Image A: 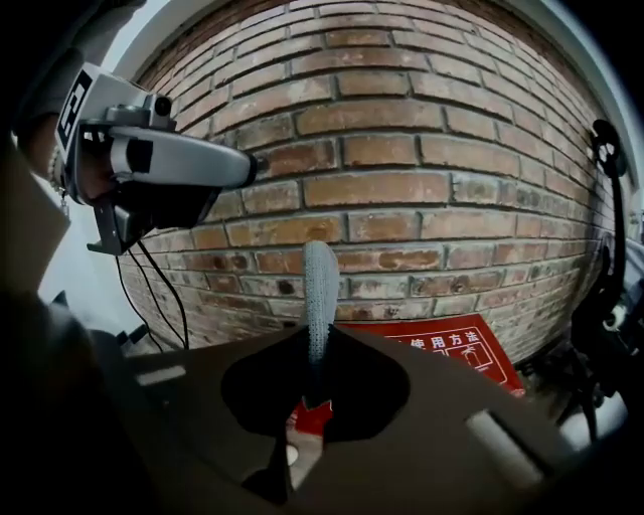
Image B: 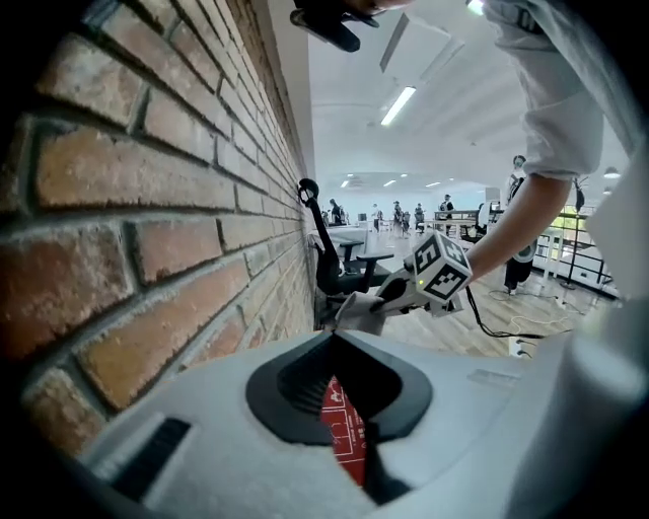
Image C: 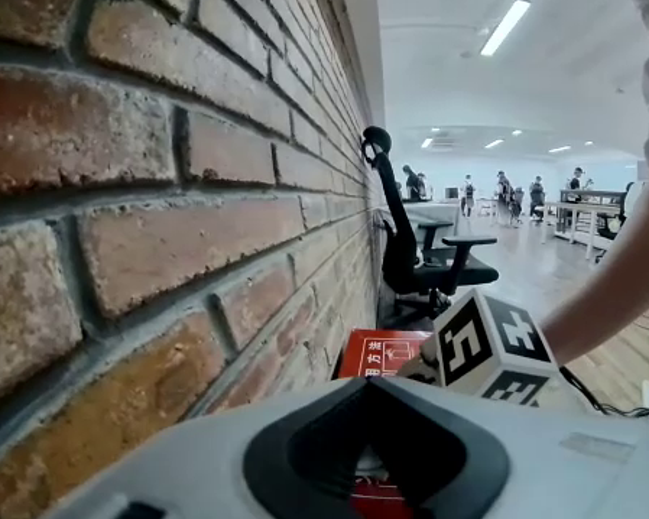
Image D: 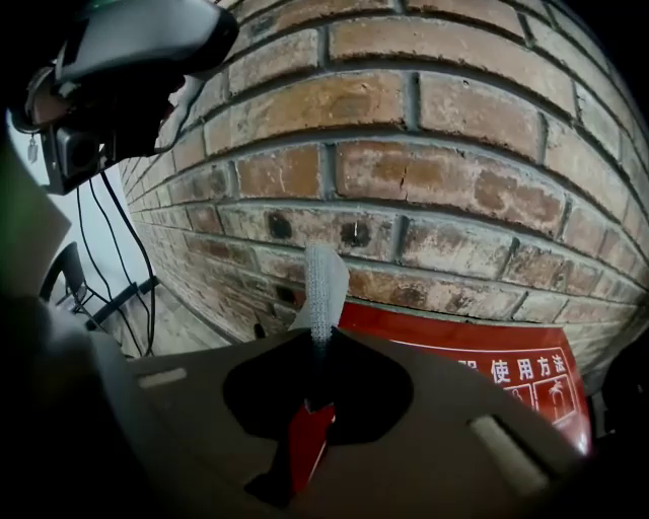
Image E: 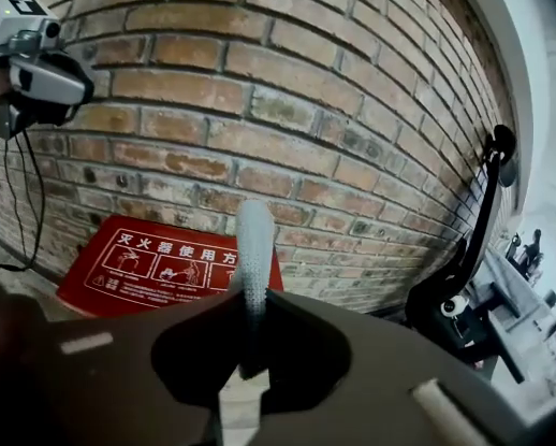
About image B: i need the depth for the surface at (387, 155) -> around 3.517 meters
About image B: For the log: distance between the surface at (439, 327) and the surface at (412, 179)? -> around 4.795 meters
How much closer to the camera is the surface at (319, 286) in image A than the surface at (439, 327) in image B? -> 0.915 meters
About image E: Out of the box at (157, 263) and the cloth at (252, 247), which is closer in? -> the cloth
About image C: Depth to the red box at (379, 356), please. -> around 0.357 meters
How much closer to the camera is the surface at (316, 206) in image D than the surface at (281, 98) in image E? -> 0.074 meters
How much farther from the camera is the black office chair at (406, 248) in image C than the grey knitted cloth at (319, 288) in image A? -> 0.922 meters
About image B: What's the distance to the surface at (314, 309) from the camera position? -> around 1.327 meters
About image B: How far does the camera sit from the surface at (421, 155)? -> around 3.396 meters
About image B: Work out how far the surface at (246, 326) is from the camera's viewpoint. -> around 0.215 meters
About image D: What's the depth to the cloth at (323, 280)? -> around 0.098 meters
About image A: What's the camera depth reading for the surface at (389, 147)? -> around 0.193 meters
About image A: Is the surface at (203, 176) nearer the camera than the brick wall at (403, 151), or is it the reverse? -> the surface at (203, 176)
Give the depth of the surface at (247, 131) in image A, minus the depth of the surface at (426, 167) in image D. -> 0.117 meters
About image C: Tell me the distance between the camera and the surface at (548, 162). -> around 3.204 meters
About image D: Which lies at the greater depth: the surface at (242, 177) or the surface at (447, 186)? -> the surface at (242, 177)
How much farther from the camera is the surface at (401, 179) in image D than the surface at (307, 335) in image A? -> 0.020 meters
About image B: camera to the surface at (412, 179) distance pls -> around 4.229 meters
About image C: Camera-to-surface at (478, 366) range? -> around 0.106 meters
